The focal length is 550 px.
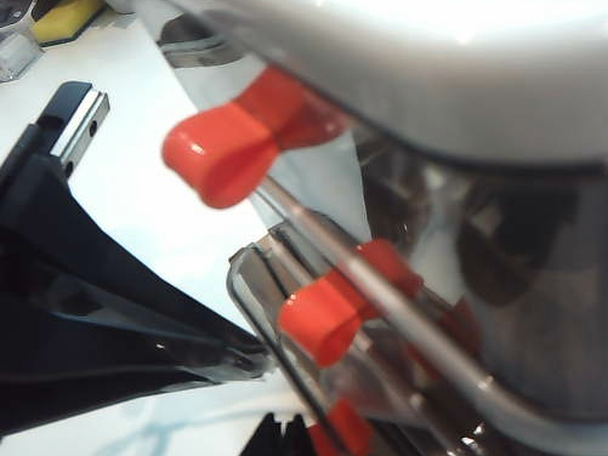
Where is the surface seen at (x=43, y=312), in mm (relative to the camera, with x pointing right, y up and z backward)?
(-69, -22, -152)

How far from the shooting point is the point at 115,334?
15.6 centimetres

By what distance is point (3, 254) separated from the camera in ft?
0.529

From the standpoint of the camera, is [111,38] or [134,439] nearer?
[134,439]

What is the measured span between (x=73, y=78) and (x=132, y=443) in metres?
0.563

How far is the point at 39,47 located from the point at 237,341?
83.5 cm

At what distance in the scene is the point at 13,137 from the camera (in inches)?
26.44

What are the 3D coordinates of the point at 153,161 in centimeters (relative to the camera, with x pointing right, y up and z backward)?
(-14.1, 6.2, -52.9)

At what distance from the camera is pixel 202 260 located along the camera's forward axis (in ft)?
1.343

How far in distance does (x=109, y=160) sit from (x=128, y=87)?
146 millimetres

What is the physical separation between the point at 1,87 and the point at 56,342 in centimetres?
78.0

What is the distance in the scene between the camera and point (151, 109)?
60.5 centimetres

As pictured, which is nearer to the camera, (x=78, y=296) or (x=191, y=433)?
(x=78, y=296)

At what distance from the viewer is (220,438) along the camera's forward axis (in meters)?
0.305

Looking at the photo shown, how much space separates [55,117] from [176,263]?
22.2cm

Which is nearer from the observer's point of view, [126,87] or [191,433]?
[191,433]

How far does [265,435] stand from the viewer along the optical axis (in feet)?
0.297

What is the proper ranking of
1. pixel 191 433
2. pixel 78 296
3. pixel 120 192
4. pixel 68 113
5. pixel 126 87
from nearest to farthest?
pixel 78 296, pixel 68 113, pixel 191 433, pixel 120 192, pixel 126 87

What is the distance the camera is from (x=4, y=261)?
0.528 ft

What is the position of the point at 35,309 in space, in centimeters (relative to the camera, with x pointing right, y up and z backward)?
(-7.1, -2.2, -15.1)

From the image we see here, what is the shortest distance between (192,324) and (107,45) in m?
0.717

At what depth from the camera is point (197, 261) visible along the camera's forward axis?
1.345 ft

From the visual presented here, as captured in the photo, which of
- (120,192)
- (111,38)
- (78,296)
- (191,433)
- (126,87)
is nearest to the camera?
(78,296)
